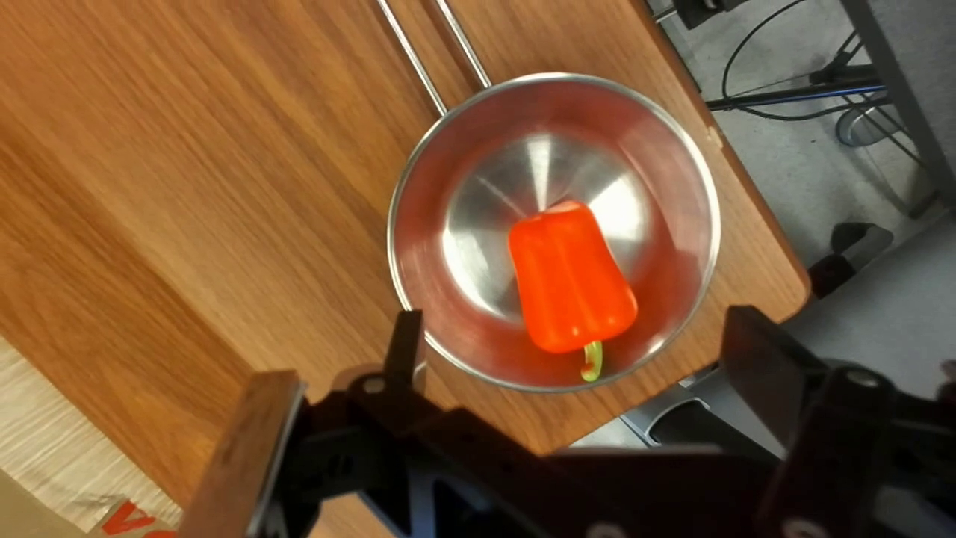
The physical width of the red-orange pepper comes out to 45mm.
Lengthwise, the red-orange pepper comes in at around 69mm.
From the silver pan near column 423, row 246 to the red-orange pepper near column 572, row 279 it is 71mm.
